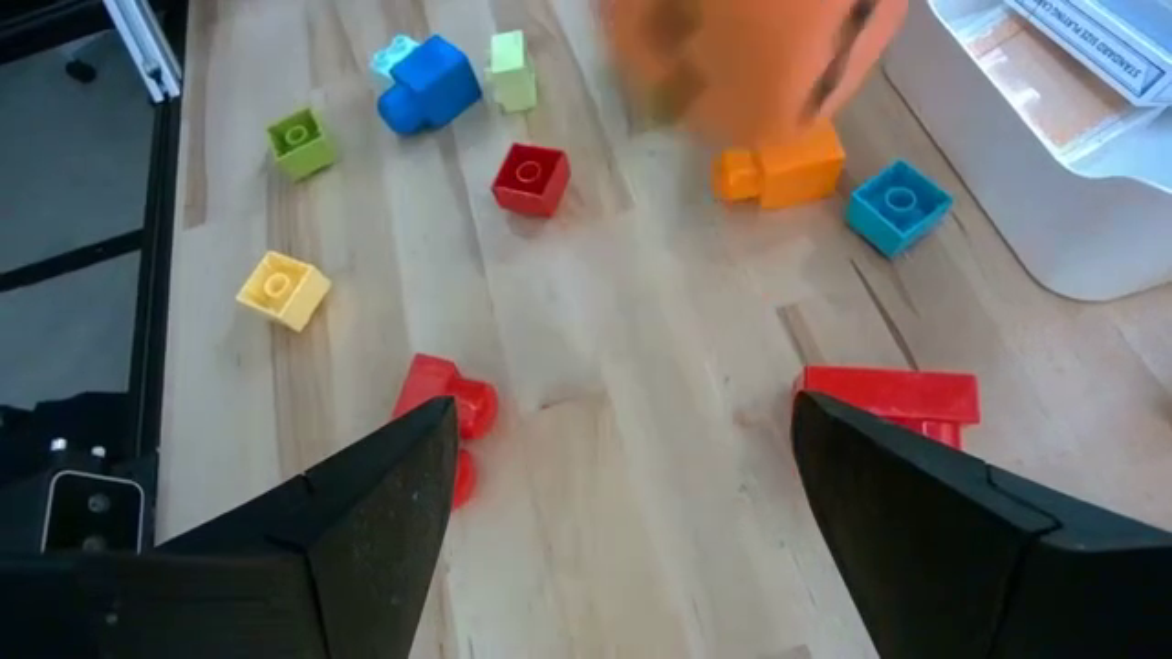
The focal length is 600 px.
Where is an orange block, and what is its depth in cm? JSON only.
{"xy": [786, 174], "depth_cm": 28.3}
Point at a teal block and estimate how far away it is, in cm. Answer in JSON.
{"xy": [896, 204], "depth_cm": 28.0}
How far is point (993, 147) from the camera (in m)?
0.26
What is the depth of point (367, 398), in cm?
29.9
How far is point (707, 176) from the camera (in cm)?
32.2
